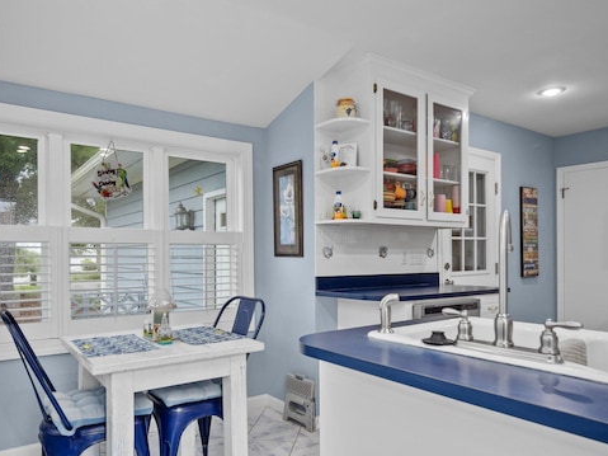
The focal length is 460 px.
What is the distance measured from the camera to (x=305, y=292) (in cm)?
324

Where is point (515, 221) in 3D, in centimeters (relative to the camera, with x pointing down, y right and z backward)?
(-5, 205, -453)

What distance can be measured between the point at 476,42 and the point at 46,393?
9.70 feet

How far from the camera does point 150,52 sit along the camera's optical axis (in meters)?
2.70

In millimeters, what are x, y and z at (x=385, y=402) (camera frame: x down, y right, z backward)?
(502, 233, -1310)

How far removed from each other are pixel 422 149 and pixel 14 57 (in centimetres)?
258

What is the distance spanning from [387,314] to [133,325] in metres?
2.11

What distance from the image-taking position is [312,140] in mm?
3260

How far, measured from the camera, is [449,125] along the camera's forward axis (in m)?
3.61

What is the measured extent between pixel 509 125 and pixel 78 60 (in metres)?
3.80

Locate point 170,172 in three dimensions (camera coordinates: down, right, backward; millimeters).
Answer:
(-401, -967, -3338)

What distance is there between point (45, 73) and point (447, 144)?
2750mm

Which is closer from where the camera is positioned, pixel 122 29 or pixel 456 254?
pixel 122 29

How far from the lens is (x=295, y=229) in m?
3.32

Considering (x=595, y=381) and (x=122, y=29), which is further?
(x=122, y=29)

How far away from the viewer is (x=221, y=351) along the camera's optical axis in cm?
214

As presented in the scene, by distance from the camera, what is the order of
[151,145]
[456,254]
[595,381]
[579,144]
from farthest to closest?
[579,144]
[456,254]
[151,145]
[595,381]

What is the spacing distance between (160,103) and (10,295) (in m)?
1.52

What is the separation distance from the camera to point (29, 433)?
2576 mm

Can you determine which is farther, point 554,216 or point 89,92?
point 554,216

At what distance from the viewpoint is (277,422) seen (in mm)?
3204

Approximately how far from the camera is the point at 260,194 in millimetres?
3642

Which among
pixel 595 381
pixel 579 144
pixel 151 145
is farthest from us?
pixel 579 144
